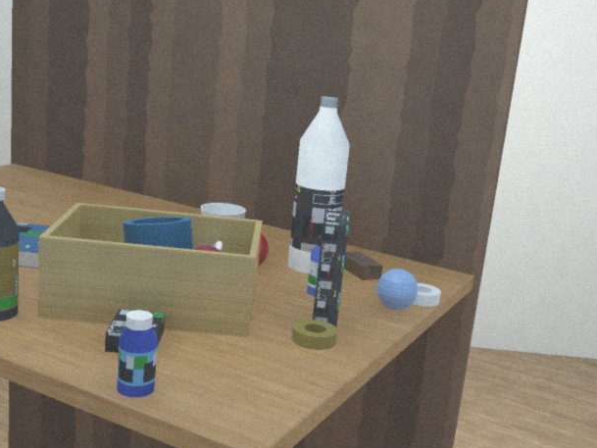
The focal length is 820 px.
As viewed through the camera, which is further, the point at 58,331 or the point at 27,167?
the point at 27,167

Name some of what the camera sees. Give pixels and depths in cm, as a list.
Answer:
- bottle (318, 181): 143.0 cm
- ball (397, 289): 130.2 cm
- box (330, 266): 119.5 cm

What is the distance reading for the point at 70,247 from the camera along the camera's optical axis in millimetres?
1135

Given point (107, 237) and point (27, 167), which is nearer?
point (107, 237)

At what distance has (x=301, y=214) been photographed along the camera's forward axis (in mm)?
1456

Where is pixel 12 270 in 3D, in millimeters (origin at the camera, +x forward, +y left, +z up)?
(1132, 395, -64)

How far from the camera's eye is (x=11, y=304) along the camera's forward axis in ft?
3.754

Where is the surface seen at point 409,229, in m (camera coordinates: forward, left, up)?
(1.607, -0.217, -0.012)

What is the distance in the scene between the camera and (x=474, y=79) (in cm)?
149.2

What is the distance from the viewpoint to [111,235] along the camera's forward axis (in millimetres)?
1329

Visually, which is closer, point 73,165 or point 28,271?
point 28,271

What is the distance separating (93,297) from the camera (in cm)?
115.4

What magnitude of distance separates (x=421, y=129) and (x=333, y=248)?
1.525 ft

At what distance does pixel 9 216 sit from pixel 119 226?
0.746ft

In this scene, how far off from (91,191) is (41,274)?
30.12 inches

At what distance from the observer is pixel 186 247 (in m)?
1.221

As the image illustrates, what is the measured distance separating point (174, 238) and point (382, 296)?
351mm

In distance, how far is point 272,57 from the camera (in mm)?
1680
